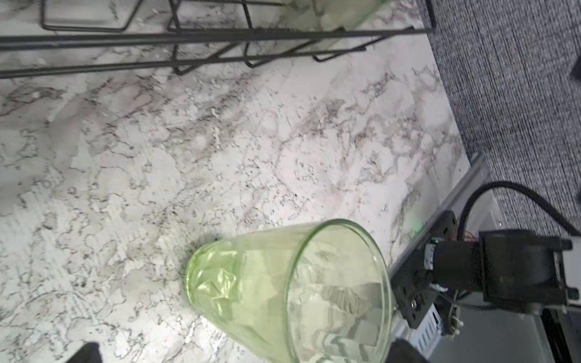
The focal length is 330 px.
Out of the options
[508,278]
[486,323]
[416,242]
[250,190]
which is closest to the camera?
[250,190]

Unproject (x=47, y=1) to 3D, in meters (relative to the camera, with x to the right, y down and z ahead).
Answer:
(-0.177, -0.123, 0.210)

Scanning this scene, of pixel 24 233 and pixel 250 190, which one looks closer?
pixel 24 233

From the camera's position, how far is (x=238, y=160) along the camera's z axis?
310mm

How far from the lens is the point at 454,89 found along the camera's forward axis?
27.71 inches

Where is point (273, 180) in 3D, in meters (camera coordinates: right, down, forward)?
(-0.019, -0.001, 0.338)

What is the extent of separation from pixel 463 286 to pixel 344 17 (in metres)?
0.35

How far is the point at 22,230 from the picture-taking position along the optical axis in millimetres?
187

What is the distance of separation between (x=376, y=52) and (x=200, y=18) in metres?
0.29

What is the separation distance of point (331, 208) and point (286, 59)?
16.9cm

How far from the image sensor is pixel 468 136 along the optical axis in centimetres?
72.4

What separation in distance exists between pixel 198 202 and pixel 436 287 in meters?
0.38

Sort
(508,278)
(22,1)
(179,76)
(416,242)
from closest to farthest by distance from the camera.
(22,1), (179,76), (508,278), (416,242)

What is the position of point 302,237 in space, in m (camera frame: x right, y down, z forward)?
(0.005, 0.026, 0.166)

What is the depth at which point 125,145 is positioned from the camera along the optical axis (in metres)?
0.24

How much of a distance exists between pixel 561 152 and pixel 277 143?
0.57 m

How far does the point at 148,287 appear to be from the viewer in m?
0.24

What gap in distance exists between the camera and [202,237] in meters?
0.27

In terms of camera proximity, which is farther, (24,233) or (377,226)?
(377,226)

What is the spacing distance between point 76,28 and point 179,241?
0.17 meters

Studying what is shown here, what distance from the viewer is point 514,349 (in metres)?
0.69

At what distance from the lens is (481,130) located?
70.5cm

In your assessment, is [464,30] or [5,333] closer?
[5,333]
